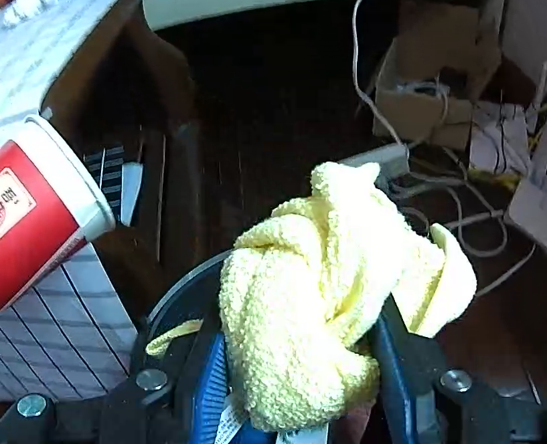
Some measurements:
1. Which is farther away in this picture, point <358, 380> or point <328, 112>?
point <328, 112>
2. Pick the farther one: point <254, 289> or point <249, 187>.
point <249, 187>
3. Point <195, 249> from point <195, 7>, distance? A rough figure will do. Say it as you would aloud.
forty-seven centimetres
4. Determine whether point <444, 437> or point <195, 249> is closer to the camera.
point <444, 437>
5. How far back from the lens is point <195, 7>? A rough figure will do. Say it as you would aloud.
seventy-one centimetres
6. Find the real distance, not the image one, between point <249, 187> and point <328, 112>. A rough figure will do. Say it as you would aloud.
twenty-seven centimetres
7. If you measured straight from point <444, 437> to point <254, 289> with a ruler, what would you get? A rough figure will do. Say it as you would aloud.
five centimetres
